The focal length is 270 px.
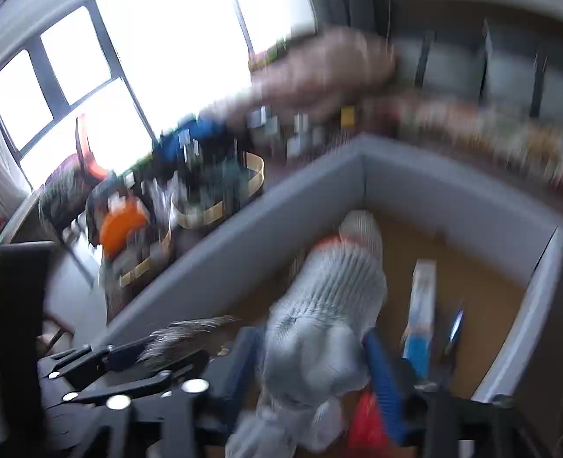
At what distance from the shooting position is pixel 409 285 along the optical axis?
27.8 cm

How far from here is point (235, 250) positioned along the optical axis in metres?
0.309

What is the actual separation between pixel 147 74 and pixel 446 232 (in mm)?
3031

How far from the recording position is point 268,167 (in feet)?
2.501

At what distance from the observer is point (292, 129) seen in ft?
2.629

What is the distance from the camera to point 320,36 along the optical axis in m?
1.214

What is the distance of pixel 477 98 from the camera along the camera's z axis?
0.855 m

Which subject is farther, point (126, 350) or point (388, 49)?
point (388, 49)

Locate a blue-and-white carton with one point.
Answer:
(422, 307)

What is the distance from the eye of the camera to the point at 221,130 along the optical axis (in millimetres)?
887

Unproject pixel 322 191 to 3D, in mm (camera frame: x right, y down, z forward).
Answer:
(55, -50, 356)

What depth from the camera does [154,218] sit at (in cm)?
62.5

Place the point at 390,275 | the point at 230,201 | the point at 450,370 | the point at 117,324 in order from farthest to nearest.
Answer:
the point at 230,201 → the point at 390,275 → the point at 117,324 → the point at 450,370

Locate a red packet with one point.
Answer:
(367, 425)

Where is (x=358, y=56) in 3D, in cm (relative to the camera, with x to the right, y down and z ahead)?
(33.0, -82.5, 104.1)

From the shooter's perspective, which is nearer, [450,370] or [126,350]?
[126,350]

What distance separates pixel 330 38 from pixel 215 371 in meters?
1.519

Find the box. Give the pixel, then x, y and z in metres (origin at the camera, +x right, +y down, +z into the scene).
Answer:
[304,180], at (0.028, -0.061, 0.333)

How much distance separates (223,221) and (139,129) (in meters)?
2.617

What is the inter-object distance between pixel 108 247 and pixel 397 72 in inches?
54.10
